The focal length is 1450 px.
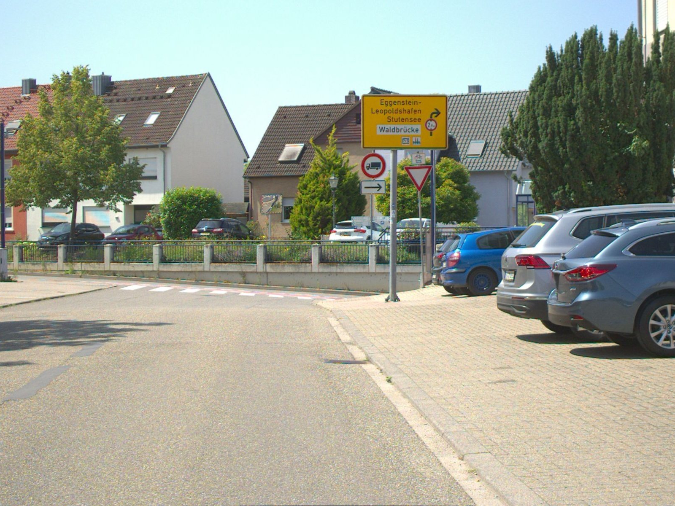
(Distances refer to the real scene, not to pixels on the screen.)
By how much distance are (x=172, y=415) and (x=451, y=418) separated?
7.42 feet

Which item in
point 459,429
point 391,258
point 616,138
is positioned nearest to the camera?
point 459,429

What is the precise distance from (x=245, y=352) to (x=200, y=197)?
61086mm

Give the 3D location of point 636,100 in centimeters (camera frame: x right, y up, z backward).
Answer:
(583, 296, -2816)

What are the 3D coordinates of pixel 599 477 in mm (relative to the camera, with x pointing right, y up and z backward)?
(1570, -1337, -8658)

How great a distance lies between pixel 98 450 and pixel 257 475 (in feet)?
4.80

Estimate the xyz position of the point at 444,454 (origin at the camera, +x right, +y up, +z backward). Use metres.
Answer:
(0.73, -1.37, -9.90)

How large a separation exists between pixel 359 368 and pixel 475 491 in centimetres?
764

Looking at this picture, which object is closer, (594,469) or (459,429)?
(594,469)

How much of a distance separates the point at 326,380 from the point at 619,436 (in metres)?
4.93

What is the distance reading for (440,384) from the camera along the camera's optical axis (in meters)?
14.0

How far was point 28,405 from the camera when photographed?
40.9ft

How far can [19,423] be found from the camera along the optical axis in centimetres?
1121

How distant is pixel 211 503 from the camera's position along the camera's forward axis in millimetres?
8135

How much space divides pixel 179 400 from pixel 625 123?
688 inches

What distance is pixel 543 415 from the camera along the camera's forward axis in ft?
37.2

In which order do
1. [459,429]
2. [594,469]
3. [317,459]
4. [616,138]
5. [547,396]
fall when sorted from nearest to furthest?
[594,469] < [317,459] < [459,429] < [547,396] < [616,138]

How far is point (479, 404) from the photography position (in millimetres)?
12394

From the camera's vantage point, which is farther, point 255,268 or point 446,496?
point 255,268

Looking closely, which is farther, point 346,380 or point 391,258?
point 391,258

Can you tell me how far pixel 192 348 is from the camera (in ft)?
60.4

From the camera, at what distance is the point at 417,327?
21836 mm

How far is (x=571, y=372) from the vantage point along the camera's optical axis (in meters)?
14.7
